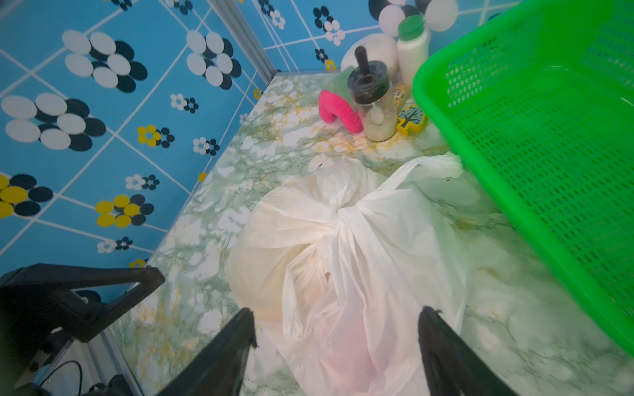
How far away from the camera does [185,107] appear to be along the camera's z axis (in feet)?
1.872

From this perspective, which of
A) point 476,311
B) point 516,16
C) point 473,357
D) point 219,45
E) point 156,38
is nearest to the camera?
point 473,357

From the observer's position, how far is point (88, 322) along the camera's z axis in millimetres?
176

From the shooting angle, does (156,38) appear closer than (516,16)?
No

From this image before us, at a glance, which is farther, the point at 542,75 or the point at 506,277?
the point at 542,75

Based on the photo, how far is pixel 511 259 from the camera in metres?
0.258

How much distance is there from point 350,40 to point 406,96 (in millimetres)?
210

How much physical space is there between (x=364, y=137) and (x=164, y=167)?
0.502m

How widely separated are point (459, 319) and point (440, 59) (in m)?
0.311

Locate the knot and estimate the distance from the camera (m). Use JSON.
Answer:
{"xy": [337, 220], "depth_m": 0.246}

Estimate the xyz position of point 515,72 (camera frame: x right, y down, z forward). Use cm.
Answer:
(29.3, -17.8, 34.7)

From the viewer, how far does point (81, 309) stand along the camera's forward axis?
173mm

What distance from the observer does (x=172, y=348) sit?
369 mm

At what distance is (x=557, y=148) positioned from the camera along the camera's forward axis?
29.1 cm

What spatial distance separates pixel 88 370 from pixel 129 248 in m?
0.220

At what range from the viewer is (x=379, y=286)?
213 mm

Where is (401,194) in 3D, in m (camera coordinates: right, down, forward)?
(0.079, 0.001, 0.239)

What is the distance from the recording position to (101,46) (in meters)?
0.430
